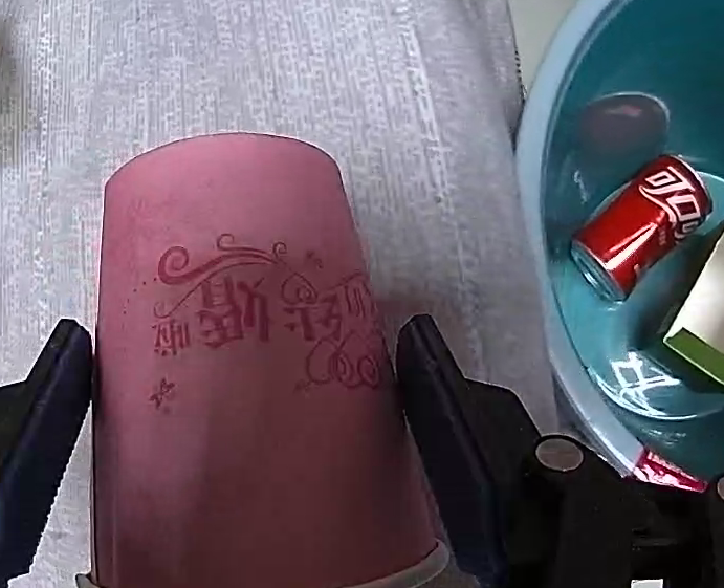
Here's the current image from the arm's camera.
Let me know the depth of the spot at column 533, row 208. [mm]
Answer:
211 mm
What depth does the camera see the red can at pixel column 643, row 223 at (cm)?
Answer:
38.8 cm
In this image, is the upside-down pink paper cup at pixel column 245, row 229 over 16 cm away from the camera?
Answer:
No
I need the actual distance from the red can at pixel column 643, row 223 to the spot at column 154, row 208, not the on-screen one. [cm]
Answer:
35.7 cm
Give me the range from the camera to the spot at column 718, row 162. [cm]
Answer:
38.9 cm
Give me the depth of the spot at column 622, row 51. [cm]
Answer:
24.7 cm
